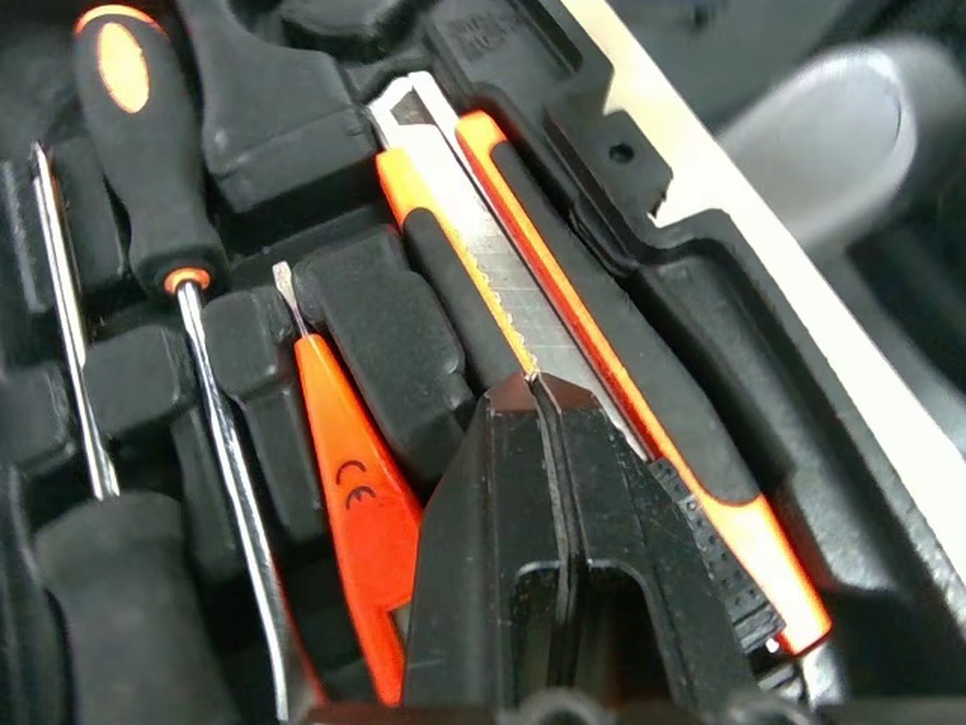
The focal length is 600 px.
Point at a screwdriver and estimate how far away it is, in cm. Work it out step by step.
Position in the image: (370, 502)
Edges: (323, 486), (397, 470)
Size in pixels = sqrt((397 - 323)^2 + (486 - 470)^2) = 76 px
Actual size: about 1.3 cm
Depth = focal length * actual size / size in pixels = 600 * 1.3 / 76 = 10.3 cm
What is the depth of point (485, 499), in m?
0.066
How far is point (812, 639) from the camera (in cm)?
9.1
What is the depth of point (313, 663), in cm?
9.6
